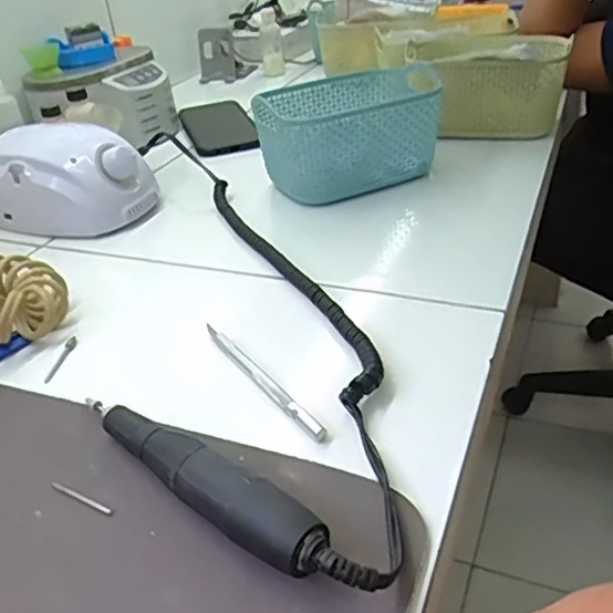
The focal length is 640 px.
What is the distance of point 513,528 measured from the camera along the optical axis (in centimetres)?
125.5

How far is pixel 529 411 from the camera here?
1444 mm

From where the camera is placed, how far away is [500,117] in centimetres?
67.5

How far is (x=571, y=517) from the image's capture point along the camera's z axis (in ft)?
4.180

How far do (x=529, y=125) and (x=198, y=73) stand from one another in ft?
1.820

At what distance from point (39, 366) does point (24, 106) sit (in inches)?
17.16

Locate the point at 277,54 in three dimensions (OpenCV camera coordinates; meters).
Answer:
(-0.046, -0.394, 1.001)

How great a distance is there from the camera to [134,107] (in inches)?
28.71

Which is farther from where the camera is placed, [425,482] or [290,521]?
[425,482]

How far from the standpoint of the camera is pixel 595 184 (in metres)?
1.115

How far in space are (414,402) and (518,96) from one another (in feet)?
1.413

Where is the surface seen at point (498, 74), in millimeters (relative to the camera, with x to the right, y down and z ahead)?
(192, -232, 640)

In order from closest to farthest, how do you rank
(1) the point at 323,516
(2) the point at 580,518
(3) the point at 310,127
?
(1) the point at 323,516, (3) the point at 310,127, (2) the point at 580,518

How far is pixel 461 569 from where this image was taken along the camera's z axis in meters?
1.131

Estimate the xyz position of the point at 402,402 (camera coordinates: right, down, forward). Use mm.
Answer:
(53, 53, 356)

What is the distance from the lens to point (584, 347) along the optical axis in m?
1.678

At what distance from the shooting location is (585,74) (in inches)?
32.36

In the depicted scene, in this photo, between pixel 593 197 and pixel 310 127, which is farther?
pixel 593 197

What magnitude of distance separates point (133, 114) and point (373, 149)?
0.313 m

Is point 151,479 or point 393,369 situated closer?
point 151,479

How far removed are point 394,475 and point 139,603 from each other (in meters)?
0.127

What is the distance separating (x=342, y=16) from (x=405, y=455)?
77.5cm

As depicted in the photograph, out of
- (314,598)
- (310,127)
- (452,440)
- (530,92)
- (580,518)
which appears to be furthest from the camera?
(580,518)
